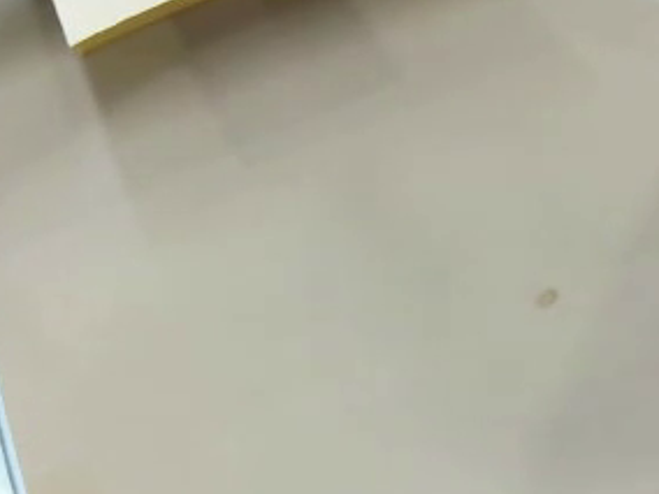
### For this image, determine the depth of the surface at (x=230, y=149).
0.626 metres

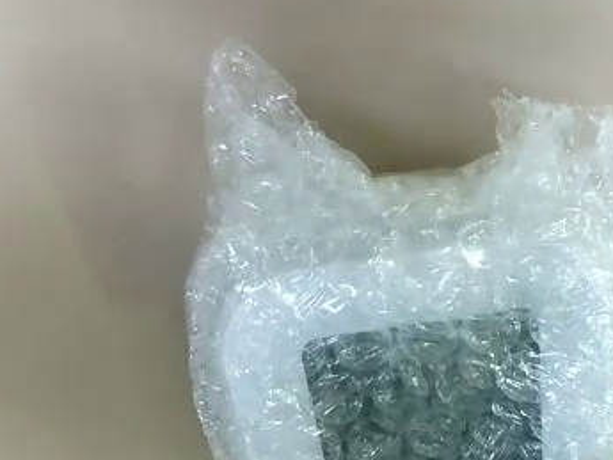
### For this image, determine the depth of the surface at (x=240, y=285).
0.105 metres

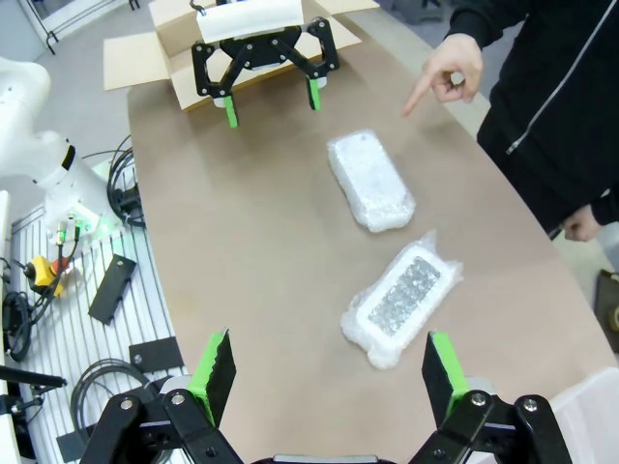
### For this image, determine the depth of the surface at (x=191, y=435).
0.079 metres

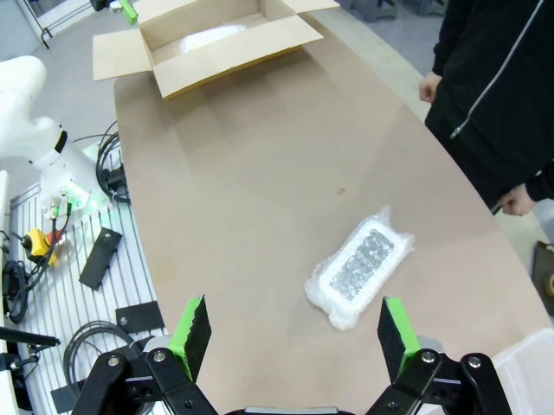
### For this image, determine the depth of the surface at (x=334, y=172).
0.548 metres

